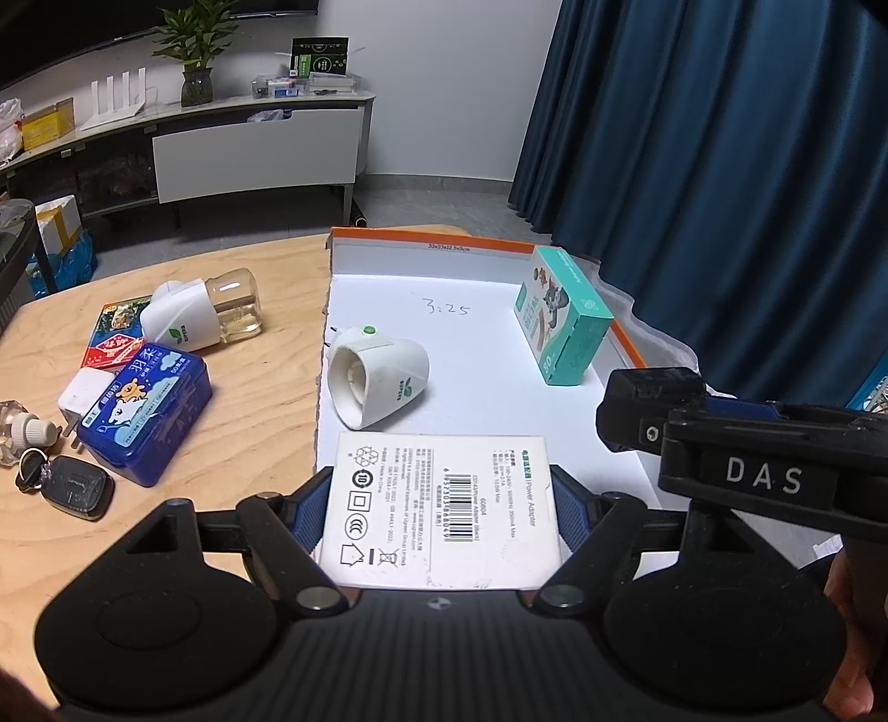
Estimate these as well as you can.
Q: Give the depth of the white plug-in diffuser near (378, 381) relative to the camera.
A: 220 mm.
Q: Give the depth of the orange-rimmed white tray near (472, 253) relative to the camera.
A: 372 mm.
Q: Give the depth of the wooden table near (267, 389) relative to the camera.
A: 259 mm.
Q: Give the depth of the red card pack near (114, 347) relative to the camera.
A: 234 mm.
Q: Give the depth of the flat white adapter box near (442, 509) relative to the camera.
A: 115 mm.
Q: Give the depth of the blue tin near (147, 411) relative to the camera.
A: 190 mm.
